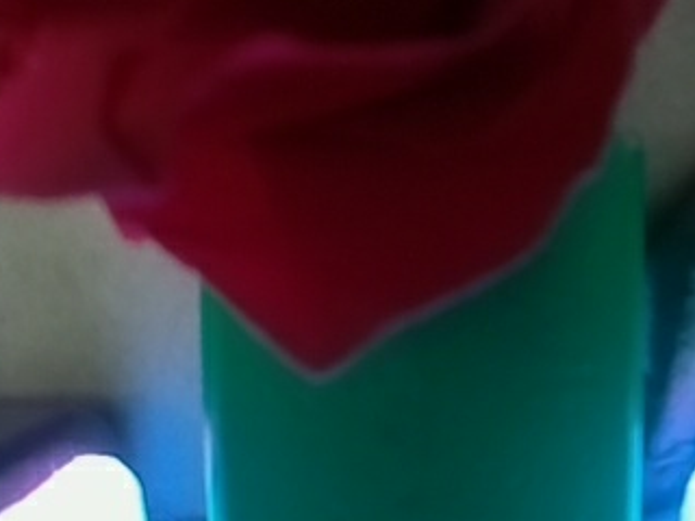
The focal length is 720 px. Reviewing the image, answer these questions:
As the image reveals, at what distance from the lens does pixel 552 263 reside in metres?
0.048

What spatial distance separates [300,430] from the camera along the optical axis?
0.170 ft

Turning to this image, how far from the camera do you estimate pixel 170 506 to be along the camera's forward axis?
0.212ft

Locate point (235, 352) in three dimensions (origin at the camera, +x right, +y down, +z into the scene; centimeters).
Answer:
(-0.8, 0.6, 5.1)

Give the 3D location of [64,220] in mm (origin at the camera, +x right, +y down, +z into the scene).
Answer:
(-24, -3, 60)

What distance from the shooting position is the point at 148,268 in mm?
60

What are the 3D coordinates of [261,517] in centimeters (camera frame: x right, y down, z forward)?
(-0.6, 1.9, 5.3)

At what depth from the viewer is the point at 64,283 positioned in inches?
2.39

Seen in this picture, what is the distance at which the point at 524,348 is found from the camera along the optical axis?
5.0 cm

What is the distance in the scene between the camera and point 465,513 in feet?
0.170

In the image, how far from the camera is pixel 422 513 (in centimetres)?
5.2

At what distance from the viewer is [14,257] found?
6.1cm
